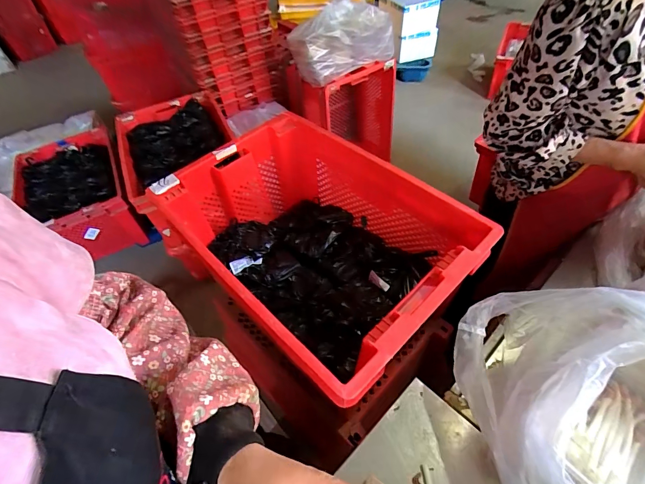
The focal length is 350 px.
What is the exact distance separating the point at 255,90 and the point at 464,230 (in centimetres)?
137.6

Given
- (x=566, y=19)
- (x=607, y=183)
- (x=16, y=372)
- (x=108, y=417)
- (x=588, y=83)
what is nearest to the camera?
(x=16, y=372)

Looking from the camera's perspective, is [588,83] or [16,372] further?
[588,83]

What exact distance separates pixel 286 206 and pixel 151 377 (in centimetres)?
79.1

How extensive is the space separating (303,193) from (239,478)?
0.849 metres

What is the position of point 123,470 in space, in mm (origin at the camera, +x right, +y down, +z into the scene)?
(-123, 141, 217)

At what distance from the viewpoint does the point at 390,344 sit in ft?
1.714

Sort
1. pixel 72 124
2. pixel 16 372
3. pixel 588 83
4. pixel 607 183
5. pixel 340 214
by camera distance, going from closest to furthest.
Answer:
pixel 16 372
pixel 588 83
pixel 607 183
pixel 340 214
pixel 72 124

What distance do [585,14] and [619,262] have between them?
0.446m

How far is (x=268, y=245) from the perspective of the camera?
0.906 m

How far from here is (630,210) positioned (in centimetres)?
72.3

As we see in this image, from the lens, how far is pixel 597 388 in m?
0.366

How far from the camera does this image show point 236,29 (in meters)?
1.451

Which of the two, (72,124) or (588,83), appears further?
(72,124)

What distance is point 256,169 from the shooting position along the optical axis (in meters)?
0.886

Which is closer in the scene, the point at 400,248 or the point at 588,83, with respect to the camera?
the point at 588,83

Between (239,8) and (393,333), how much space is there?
147.3 cm

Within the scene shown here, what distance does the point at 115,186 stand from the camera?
155.6 centimetres

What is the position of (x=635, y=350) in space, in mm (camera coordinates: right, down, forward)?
(330, 114, 371)

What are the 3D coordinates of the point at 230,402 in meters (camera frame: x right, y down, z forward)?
(-0.077, 0.134, 0.294)

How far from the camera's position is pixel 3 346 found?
191 millimetres

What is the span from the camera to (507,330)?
21.09 inches

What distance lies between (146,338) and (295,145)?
0.687 metres
